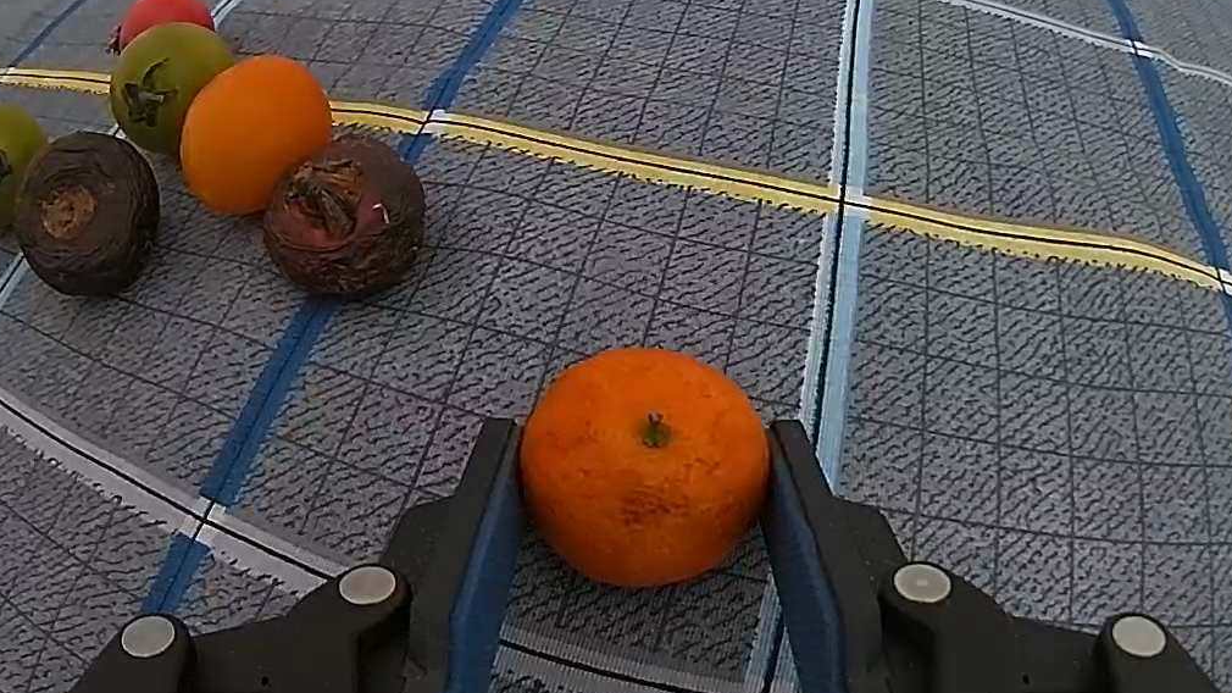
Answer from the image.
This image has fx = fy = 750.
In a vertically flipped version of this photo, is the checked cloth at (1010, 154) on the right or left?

right

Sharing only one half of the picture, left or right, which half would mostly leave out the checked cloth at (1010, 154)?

left

